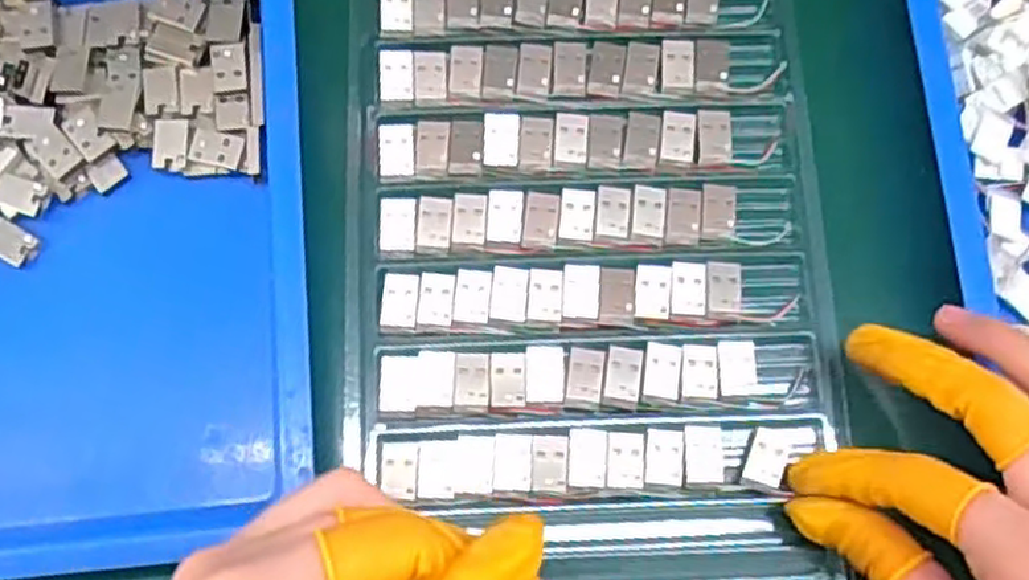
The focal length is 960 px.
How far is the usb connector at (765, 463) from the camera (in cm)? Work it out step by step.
Endpoints: (774, 429), (753, 487)
Physical size ≈ 2.0 cm
Apparent size = √((774 − 753)² + (487 − 429)²) = 62 px
Depth = focal length × physical size / apparent size = 960 × 2.0 / 62 = 31.0 cm
